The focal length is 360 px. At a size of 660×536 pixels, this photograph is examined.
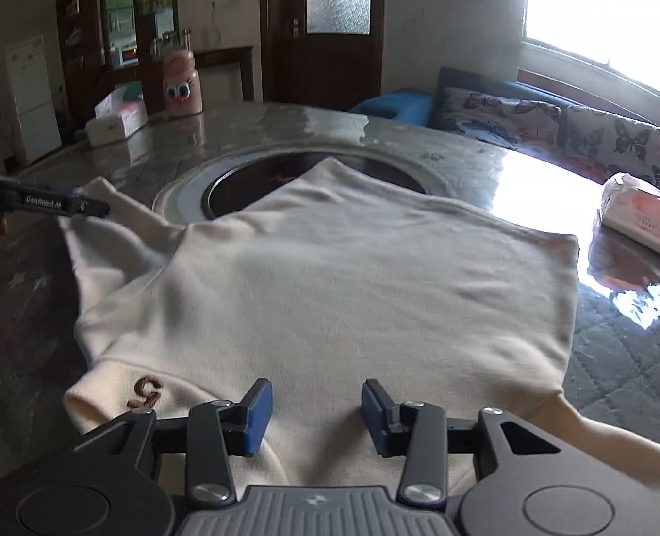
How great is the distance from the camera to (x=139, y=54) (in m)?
2.538

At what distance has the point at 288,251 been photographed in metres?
0.267

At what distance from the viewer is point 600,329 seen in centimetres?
20.8

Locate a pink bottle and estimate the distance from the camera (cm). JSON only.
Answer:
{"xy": [183, 86], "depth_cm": 63.6}

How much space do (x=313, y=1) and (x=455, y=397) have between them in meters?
2.737

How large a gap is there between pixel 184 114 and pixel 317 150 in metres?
0.394

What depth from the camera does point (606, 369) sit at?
0.587 feet

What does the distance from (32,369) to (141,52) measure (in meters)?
3.518

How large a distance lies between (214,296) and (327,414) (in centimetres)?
10.6

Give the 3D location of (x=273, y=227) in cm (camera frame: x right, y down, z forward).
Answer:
(-4.7, -3.4, 29.8)

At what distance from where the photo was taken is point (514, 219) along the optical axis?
0.333m

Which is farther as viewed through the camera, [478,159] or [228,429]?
[478,159]

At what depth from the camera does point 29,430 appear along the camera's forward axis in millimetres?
132

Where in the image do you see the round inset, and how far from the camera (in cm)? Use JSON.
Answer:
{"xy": [238, 178], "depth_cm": 39.7}

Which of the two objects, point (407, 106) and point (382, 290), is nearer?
point (382, 290)

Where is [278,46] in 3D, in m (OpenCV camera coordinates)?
(-0.343, -1.583, 2.196)

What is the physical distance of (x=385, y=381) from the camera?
17.2 cm

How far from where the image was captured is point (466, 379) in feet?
0.553

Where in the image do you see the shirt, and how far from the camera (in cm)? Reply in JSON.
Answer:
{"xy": [340, 280], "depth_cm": 23.9}

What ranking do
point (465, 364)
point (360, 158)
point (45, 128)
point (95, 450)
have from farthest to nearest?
point (45, 128)
point (360, 158)
point (465, 364)
point (95, 450)
